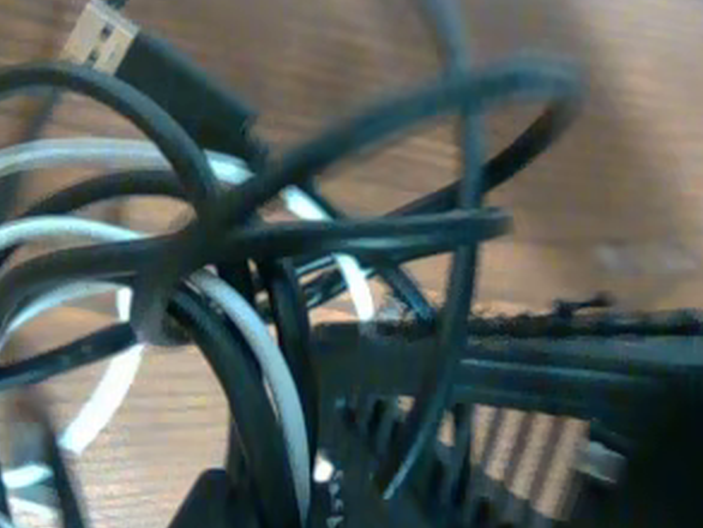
<question>What distance is the surface at column 185, row 39 from the camera at? (in centimeters) Digits only.</question>
<answer>27.6</answer>
<question>As seen in the photo, which lies farther from the camera: the surface at column 622, row 94 or the surface at column 29, row 94?</question>
<answer>surface at column 622, row 94</answer>
<question>For the surface at column 207, row 370 and the surface at column 538, row 195, whose distance to the camera is larger?</question>
<answer>surface at column 538, row 195</answer>
<question>Using depth, how far is the surface at column 61, row 510 from the surface at column 538, row 195? (in centimeters) Digits only.</question>
<answer>24.9</answer>
